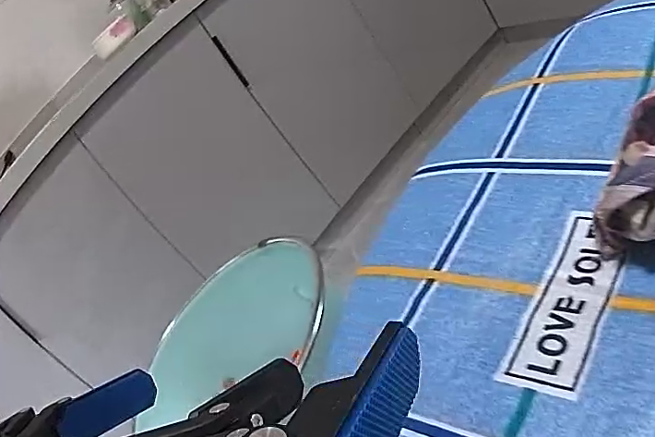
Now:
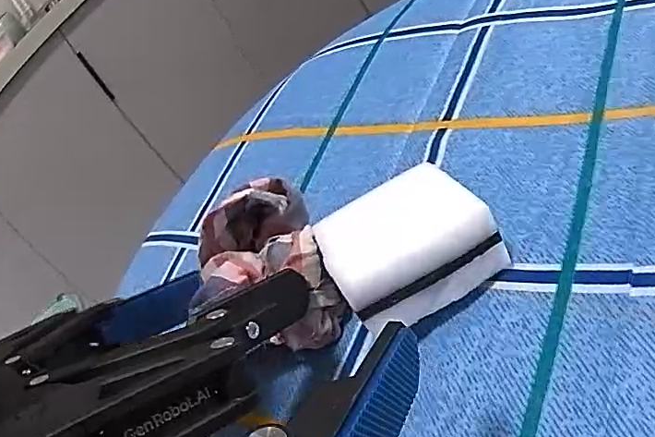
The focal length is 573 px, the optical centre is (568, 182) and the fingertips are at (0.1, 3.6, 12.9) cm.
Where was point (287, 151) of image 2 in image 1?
[601, 90]
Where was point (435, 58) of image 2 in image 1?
out of view
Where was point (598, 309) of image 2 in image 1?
out of view
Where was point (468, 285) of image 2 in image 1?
out of view
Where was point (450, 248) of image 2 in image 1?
out of view
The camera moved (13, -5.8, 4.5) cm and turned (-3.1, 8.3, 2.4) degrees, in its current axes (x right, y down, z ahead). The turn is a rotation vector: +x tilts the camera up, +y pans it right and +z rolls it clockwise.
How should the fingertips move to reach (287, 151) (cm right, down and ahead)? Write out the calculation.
Match in image 1: (601, 90)
Lens distortion: too large to triangulate
Estimated depth ~ 30.4 cm
Right of the camera ~ -16.3 cm
Down from the camera ~ -1.8 cm
Offset = (right, down, depth) - fingertips = (-16.3, -1.8, 30.4) - (0.1, 3.6, 12.9) = (-16.4, -5.4, 17.5) cm
Would the fingertips close on that exact spot? no
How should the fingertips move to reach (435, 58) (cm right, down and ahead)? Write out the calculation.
Match in image 1: out of view, so can't triangulate
Estimated depth ~ 31.6 cm
Right of the camera ~ -7.6 cm
Down from the camera ~ -7.1 cm
Offset = (right, down, depth) - fingertips = (-7.6, -7.1, 31.6) - (0.1, 3.6, 12.9) = (-7.7, -10.7, 18.7) cm
Would the fingertips close on that exact spot? no
